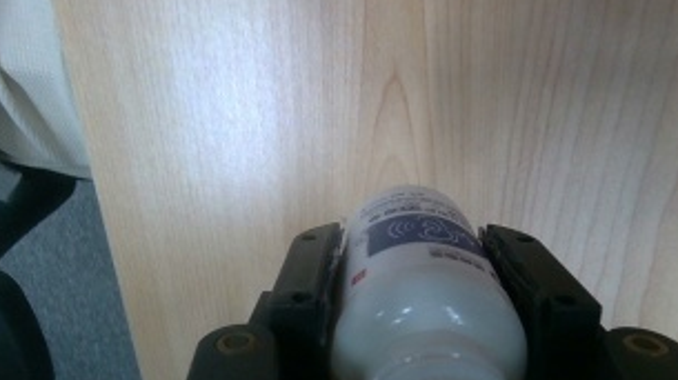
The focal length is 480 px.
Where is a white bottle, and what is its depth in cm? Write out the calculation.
Position in the image: (427, 343)
Edges: (334, 348), (525, 348)
Size in the image = 525 - 334 = 191 px
Physical size: about 3.0 cm
Depth = focal length * physical size / size in the image = 480 * 3.0 / 191 = 7.5 cm
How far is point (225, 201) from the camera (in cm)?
20.2
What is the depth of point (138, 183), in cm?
20.1
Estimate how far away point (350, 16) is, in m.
0.17
